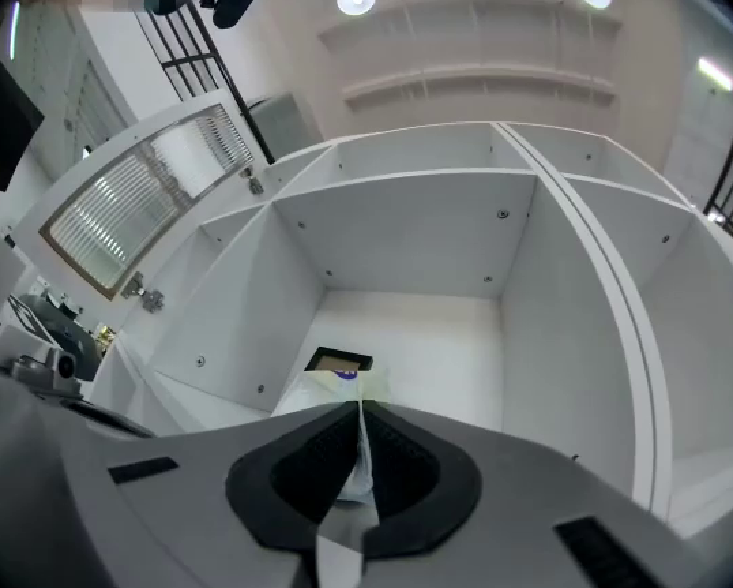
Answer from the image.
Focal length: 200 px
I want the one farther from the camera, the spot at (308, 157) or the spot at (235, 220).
spot at (308, 157)
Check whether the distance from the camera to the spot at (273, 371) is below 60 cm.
Yes.
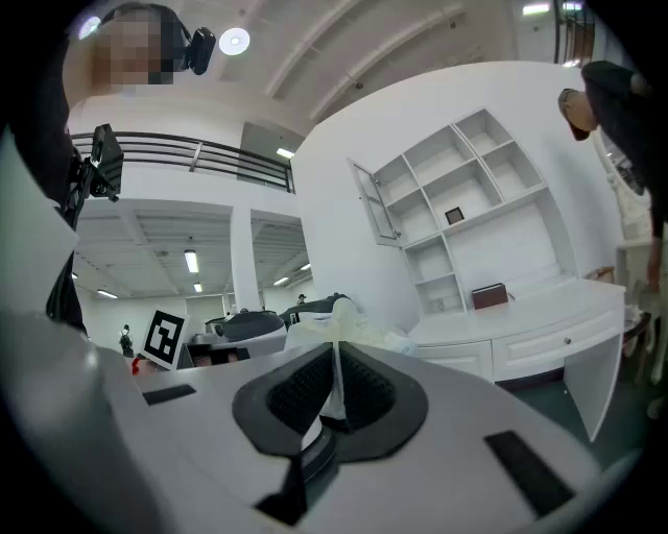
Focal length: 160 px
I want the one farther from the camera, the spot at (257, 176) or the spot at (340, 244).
spot at (257, 176)
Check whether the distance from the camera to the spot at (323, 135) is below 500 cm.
Yes.
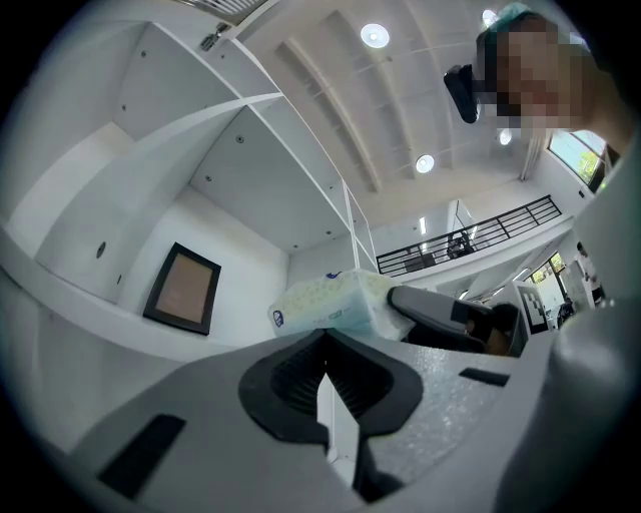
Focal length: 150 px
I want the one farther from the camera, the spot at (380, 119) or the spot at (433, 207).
spot at (433, 207)
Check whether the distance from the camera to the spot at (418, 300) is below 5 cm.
No.
